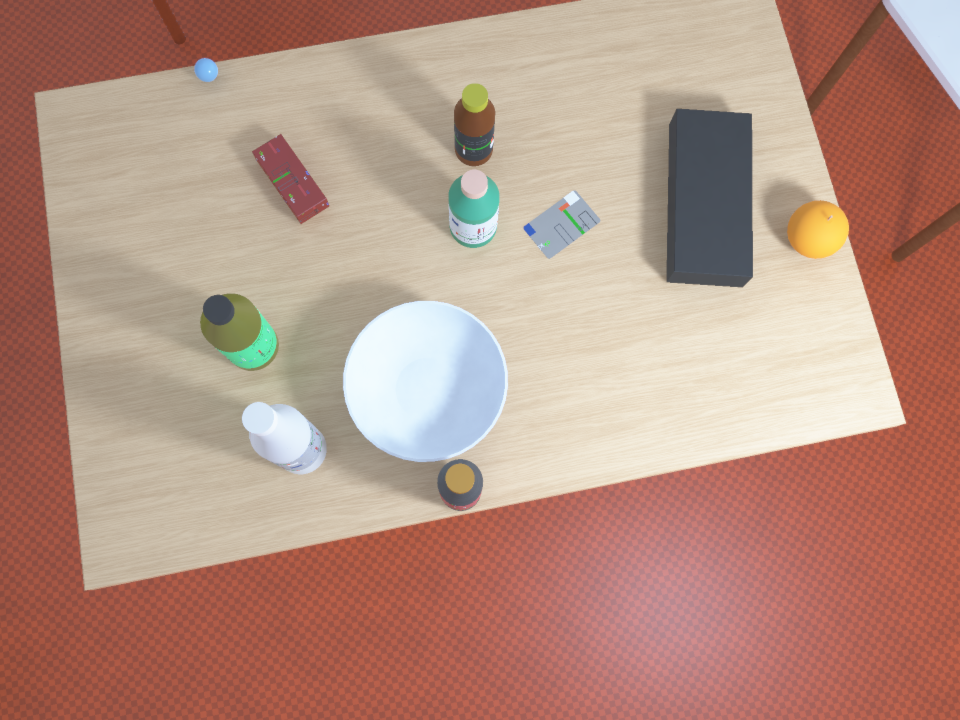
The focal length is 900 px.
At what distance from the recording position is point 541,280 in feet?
3.678

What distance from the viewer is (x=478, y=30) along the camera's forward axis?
1199mm

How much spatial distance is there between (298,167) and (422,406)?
13.36 inches

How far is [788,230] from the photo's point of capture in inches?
43.67

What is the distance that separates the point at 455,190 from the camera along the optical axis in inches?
40.69

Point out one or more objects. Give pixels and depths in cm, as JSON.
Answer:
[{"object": "bowl", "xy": [425, 381], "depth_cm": 108.5}, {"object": "ball", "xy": [206, 70], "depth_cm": 114.9}]

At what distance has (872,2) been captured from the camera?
2.109 m

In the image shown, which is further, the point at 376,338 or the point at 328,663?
the point at 328,663

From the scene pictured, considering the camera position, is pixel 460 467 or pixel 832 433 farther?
pixel 832 433

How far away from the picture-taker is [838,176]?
2.008 meters

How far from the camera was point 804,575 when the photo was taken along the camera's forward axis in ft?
5.936

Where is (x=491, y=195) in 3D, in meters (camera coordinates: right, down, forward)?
(0.013, -0.190, 1.031)

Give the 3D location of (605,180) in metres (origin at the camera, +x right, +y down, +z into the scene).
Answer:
(0.162, -0.231, 1.153)

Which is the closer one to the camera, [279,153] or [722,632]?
[279,153]

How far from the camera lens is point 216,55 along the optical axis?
204.9 centimetres

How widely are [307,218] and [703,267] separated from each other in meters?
0.494

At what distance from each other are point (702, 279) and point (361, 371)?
0.431 meters

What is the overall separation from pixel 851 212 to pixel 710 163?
3.382ft
